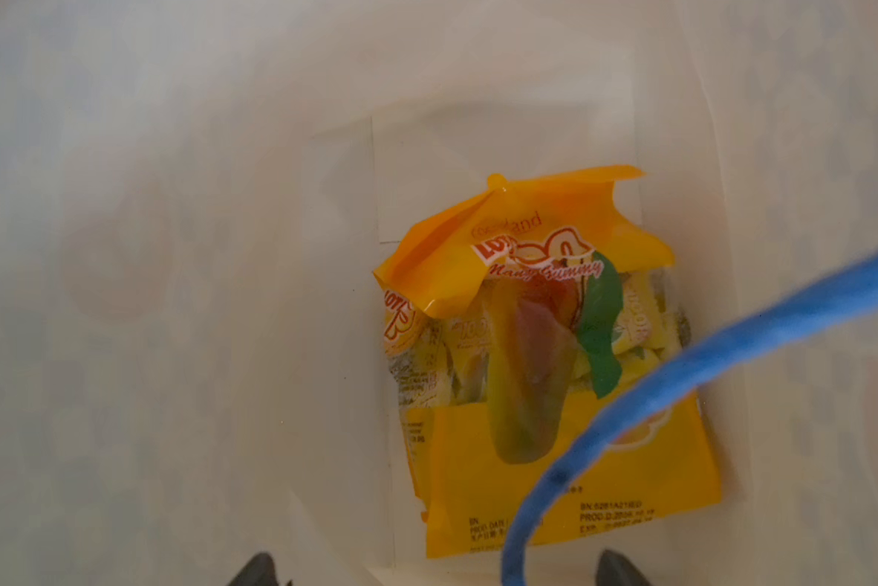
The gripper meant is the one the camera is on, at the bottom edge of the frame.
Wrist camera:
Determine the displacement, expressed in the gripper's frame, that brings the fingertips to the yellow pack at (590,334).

7.2 cm to the right / 3.3 cm down / 13.6 cm forward

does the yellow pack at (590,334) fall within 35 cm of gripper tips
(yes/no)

yes

